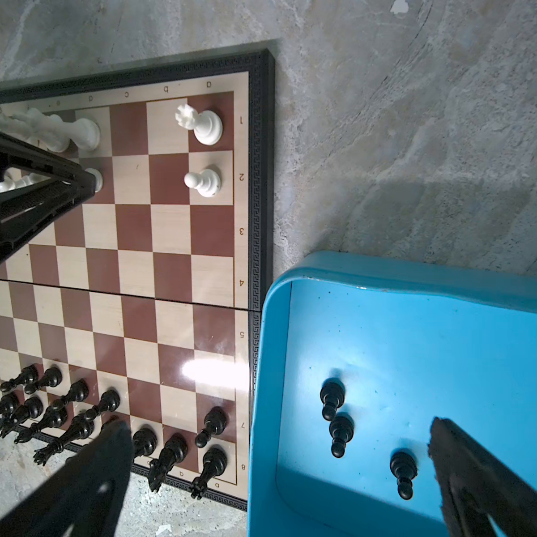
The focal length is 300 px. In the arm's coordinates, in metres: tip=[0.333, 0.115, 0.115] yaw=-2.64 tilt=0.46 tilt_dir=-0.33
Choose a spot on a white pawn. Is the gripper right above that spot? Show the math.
White pawn: at (99, 181)
Where the gripper would land: (328, 327)
Error right in the picture ≈ -0.162 m
Error up in the picture ≈ 0.090 m
Picture right, in the arm's axes = (cos(yaw), sin(yaw)) = (cos(-2.64), sin(-2.64)) = (-0.877, -0.481)
Picture up, in the arm's axes = (-sin(yaw), cos(yaw)) = (0.481, -0.877)
Move = error right × picture right + error up × picture up = -0.162 × (-0.877, -0.481) + 0.090 × (0.481, -0.877) = (0.185, -0.001) m
Target = tip + move = (0.333, 0.115) + (0.185, -0.001) = (0.518, 0.114) m
Length of the move = √(0.185² + (-0.001)²) = 0.185 m
Lined up (within 0.02 m)? 0.185 ≥ 0.02, so no
